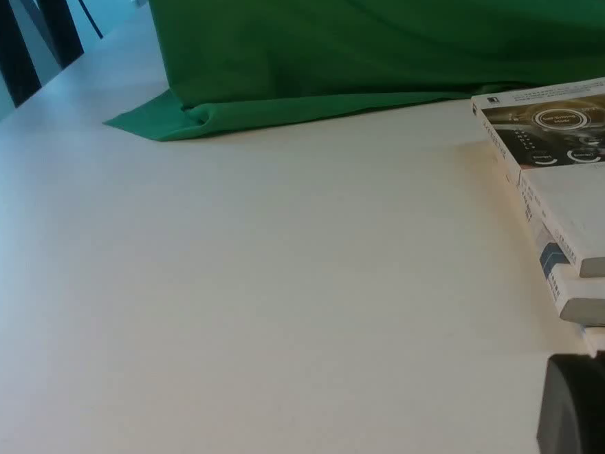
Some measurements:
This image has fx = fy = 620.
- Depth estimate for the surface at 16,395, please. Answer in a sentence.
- Looking through the camera, the surface at 16,395 is about 336 mm away.
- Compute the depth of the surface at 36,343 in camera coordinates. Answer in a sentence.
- As far as I can tell, the surface at 36,343 is 369 mm from the camera.
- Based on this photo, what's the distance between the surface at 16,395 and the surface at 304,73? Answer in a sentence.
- Measured point to point, the surface at 16,395 and the surface at 304,73 are 363 mm apart.
